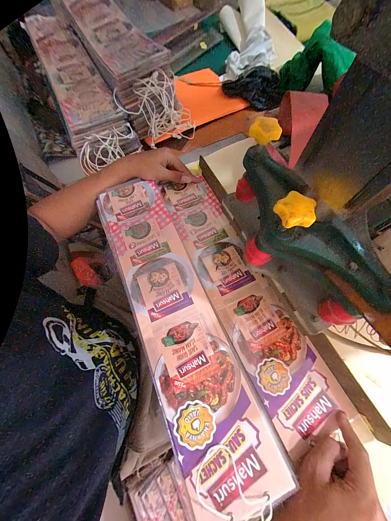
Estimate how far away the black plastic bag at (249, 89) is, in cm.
56.8
